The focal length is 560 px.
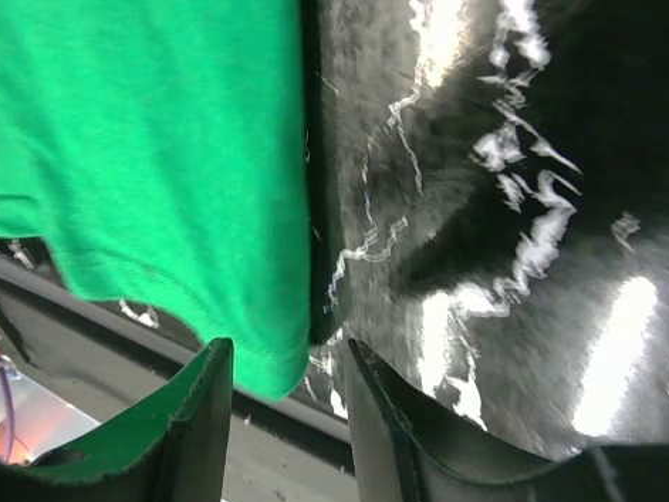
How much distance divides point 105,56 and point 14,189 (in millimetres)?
99

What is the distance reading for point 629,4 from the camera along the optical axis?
84 millimetres

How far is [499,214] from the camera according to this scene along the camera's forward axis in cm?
11.7

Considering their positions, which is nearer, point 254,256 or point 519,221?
point 519,221

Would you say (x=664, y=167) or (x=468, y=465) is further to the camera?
(x=664, y=167)

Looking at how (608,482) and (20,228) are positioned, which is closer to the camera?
(608,482)

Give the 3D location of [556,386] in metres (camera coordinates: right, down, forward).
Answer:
(0.054, 0.033, 0.139)

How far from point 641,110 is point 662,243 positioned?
0.085 ft

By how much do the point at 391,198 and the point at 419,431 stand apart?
0.060 metres

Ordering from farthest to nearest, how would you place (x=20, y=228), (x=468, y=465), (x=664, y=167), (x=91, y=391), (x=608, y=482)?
(x=91, y=391) > (x=20, y=228) > (x=664, y=167) > (x=468, y=465) > (x=608, y=482)

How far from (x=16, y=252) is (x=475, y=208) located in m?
0.258

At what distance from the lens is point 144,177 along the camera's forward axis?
0.531 ft

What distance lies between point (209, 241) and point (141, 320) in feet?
0.354

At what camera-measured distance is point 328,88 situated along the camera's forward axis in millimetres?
120

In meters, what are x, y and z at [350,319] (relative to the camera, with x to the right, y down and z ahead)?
(0.004, 0.020, 0.166)

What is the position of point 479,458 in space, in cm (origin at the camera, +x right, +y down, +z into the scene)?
(1.8, 2.7, 7.1)

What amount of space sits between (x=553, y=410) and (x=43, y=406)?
47.9cm

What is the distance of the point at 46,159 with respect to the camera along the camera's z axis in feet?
0.612

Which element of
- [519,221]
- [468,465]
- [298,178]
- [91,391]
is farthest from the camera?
[91,391]

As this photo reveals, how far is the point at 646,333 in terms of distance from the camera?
11.6 cm

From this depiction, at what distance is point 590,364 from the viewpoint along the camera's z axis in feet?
0.424

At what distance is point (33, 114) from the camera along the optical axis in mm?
176

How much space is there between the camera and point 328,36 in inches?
4.43
